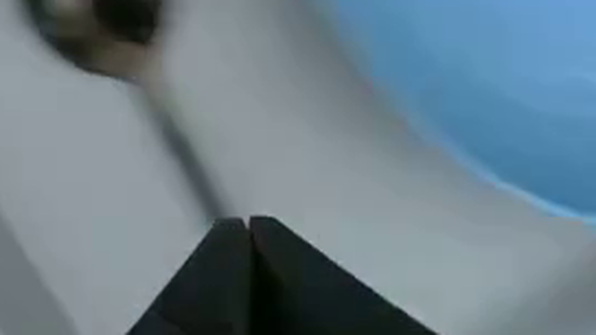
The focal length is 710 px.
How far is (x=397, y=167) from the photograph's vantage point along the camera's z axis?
0.215 meters

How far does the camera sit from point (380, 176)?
214 mm

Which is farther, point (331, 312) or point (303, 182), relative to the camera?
point (303, 182)

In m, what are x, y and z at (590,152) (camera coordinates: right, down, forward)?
(0.083, -0.005, 0.223)

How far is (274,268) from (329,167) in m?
0.124

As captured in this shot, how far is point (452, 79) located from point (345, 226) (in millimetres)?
52

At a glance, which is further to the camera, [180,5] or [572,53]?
[572,53]

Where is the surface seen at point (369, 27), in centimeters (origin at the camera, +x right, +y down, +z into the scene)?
(1.9, -3.9, 20.0)

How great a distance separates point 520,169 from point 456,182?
18mm

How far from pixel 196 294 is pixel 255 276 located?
0.013 meters

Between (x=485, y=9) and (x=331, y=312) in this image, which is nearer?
(x=331, y=312)

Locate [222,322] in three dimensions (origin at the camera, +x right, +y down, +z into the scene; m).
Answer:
(-0.008, 0.016, 0.073)

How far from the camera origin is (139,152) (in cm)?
19.6

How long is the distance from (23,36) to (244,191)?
0.247ft

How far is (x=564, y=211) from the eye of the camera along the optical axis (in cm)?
21.1

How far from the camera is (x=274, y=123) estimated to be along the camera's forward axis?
202mm

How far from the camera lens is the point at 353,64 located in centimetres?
20.3

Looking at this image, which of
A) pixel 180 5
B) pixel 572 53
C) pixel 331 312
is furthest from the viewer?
pixel 572 53

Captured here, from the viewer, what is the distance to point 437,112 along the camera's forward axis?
0.210 meters

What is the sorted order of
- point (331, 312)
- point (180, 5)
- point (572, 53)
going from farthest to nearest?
point (572, 53), point (180, 5), point (331, 312)

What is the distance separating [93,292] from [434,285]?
0.103 meters

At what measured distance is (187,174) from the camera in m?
0.199

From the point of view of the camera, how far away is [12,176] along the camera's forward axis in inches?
7.26
